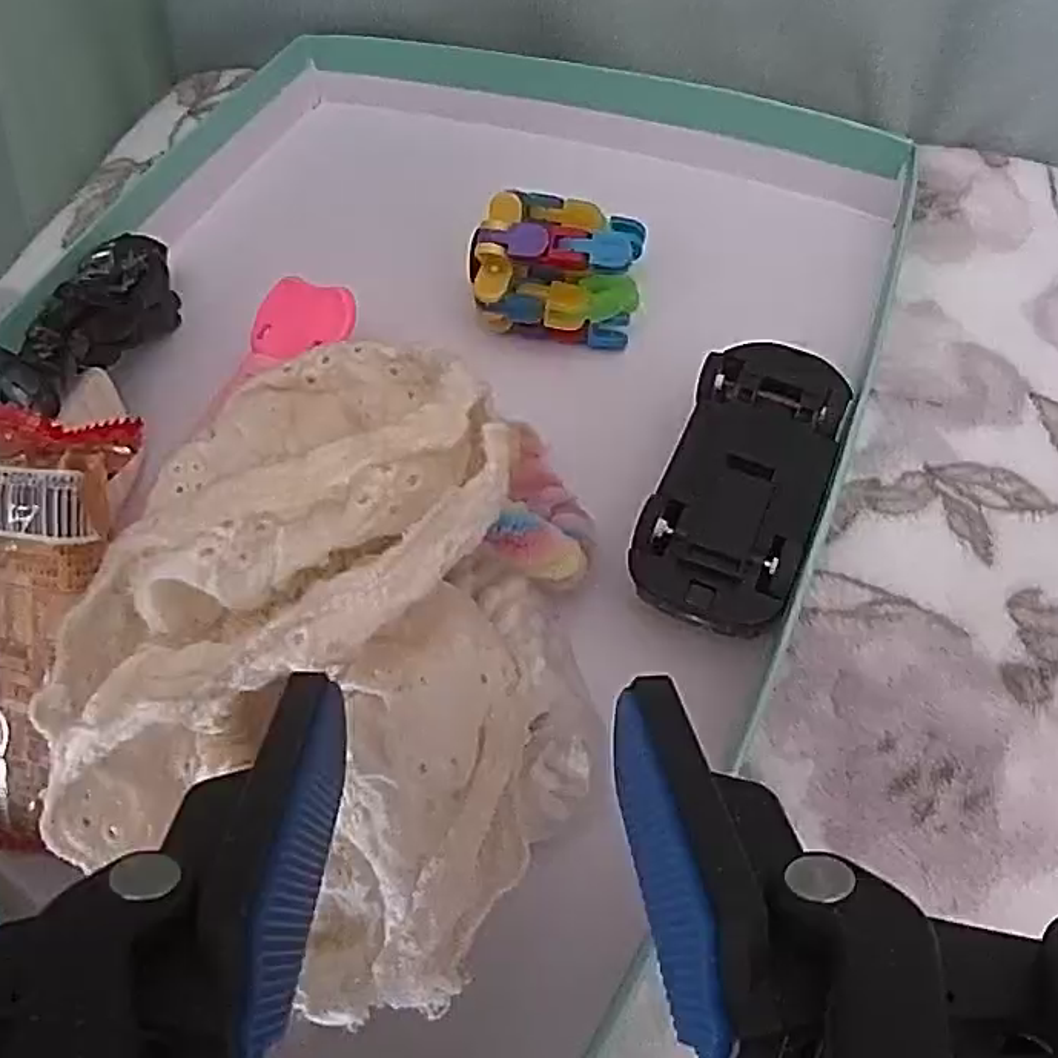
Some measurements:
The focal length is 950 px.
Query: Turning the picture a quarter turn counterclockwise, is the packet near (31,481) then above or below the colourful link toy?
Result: below
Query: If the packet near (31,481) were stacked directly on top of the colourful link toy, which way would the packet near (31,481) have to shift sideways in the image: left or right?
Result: right
